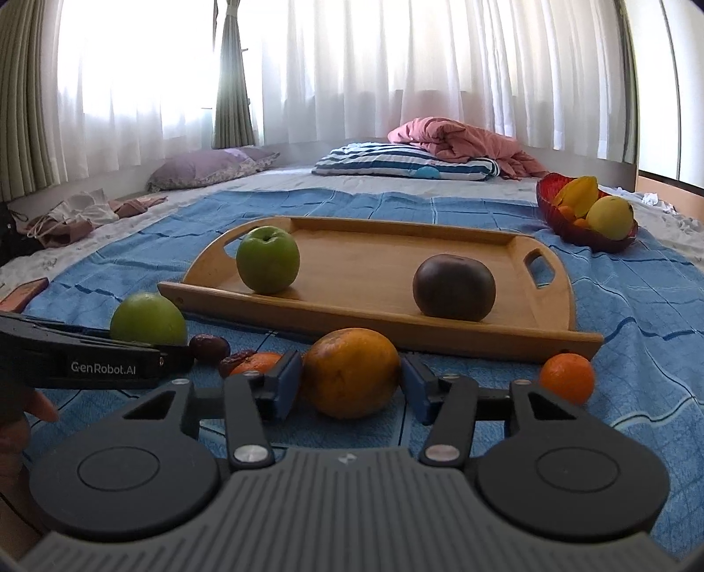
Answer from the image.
Next: the point at (435, 250) or the point at (134, 173), which is closer to the camera?
The point at (435, 250)

Estimate the camera's range to the point at (494, 434). A rough figure will do.
About 0.13 m

Judge whether the point at (601, 188) lies more than 0.8 m away from the camera. Reply YES or NO.
YES

Kindly provide the distance between the point at (134, 173) and the point at (457, 297). A rough figure will do.
About 1.47 m

How far is the point at (207, 240) from where the picture was taken? A rough figure will do.
About 0.44 m

Find the depth of the point at (457, 297). A rough figure will do.
About 0.22 m

So how far away from us is the point at (104, 256) in this picture? A rough figure will do.
About 0.43 m

Now find how far the point at (494, 434) is from the point at (207, 240). A rough figure will do.
About 0.43 m

